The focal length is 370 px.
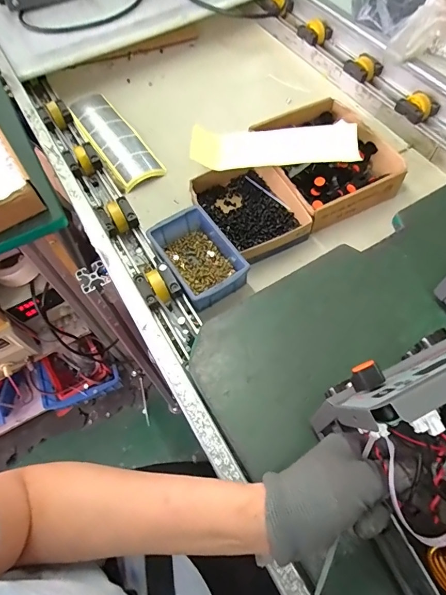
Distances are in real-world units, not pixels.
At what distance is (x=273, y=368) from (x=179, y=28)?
0.846 m

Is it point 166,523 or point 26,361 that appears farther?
point 26,361

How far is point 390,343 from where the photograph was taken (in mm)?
410

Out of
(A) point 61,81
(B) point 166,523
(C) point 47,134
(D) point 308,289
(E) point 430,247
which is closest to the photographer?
(B) point 166,523

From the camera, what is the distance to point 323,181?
0.603 meters

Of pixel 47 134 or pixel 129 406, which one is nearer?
pixel 47 134

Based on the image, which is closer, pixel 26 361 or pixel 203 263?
pixel 203 263

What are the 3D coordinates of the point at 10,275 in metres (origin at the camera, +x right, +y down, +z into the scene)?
(-0.390, -0.040, 0.686)

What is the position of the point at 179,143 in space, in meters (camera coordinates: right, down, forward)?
(-0.078, -0.278, 0.677)

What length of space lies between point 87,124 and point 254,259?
1.530 ft

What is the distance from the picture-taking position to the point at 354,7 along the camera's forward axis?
728 mm

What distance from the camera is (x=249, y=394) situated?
394 millimetres

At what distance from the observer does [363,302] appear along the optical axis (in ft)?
1.423

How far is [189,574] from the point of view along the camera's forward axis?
34.6 centimetres

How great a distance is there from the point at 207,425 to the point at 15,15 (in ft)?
3.209

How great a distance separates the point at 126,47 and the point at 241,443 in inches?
35.13

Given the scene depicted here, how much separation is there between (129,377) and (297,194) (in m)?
0.844

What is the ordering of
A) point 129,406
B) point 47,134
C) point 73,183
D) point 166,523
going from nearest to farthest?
point 166,523 → point 73,183 → point 47,134 → point 129,406

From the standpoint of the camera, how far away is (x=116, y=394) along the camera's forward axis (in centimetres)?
117.5

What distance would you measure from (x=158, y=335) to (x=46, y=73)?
66.2cm

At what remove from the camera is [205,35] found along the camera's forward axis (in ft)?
2.935

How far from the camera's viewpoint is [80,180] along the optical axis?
0.612 metres

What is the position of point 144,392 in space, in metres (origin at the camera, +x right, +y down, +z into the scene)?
(-0.255, 0.308, 1.208)
